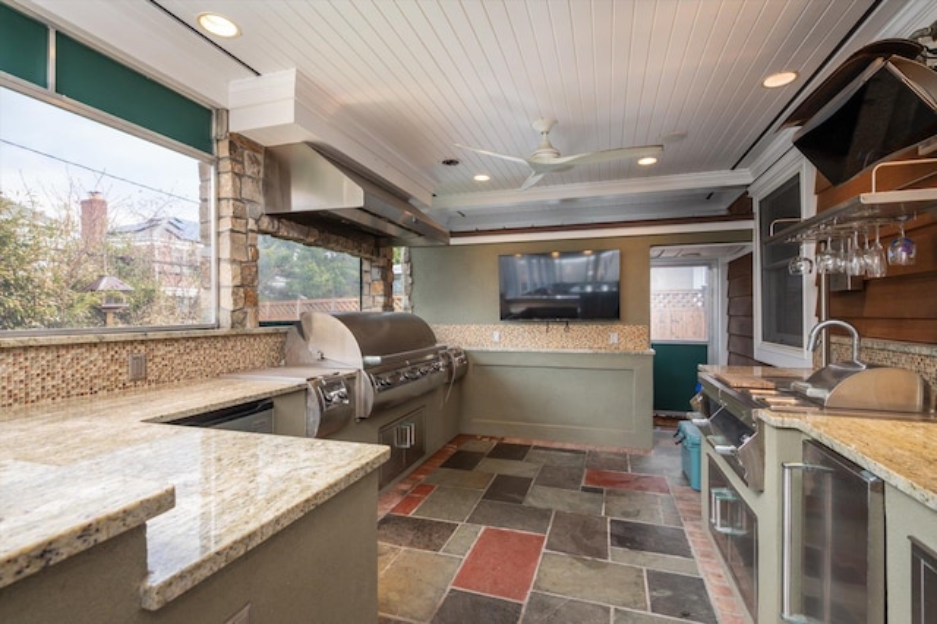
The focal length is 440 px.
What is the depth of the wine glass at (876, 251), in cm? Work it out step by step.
Endpoints: (875, 224), (882, 277)
True span ≈ 20.1 cm
Apparent span = √((882 - 875)² + (277 - 224)²) = 53 px
Depth = focal length × true span / apparent span = 440 × 20.1 / 53 = 166.9 cm
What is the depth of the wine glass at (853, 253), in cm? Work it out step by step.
Endpoints: (856, 231), (854, 276)
True span ≈ 18.2 cm
Apparent span = √((856 - 854)² + (276 - 231)²) = 45 px
Depth = focal length × true span / apparent span = 440 × 18.2 / 45 = 178.0 cm
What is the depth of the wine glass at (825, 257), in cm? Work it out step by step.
Endpoints: (828, 237), (828, 274)
True span ≈ 16.2 cm
Apparent span = 274 - 237 = 37 px
Depth = focal length × true span / apparent span = 440 × 16.2 / 37 = 192.6 cm
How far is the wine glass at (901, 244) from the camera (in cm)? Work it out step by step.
Endpoints: (902, 223), (901, 266)
True span ≈ 15.5 cm
Apparent span = √((902 - 901)² + (266 - 223)²) = 43 px
Depth = focal length × true span / apparent span = 440 × 15.5 / 43 = 158.6 cm
